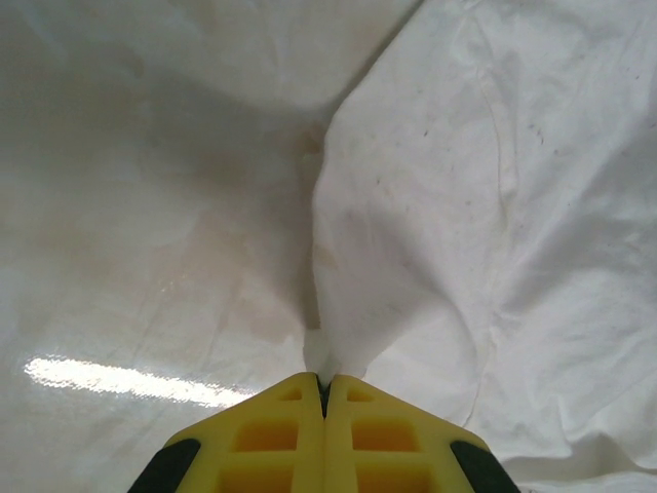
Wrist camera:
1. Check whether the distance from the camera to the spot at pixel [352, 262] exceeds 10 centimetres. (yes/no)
Yes
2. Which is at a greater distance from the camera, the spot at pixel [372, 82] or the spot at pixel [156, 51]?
The farther one is the spot at pixel [372, 82].
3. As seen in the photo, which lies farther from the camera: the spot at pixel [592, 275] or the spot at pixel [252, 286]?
The more distant is the spot at pixel [592, 275].
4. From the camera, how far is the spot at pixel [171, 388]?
Estimated at 15.9 centimetres.
